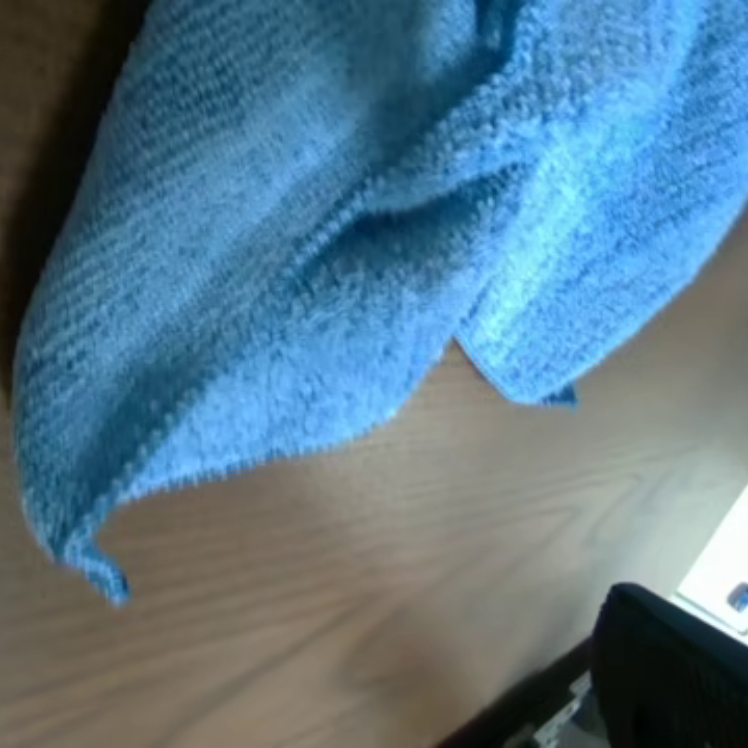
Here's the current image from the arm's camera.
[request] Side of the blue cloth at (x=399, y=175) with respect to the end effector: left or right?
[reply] right
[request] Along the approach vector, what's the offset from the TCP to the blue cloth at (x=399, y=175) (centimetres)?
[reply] 5.5
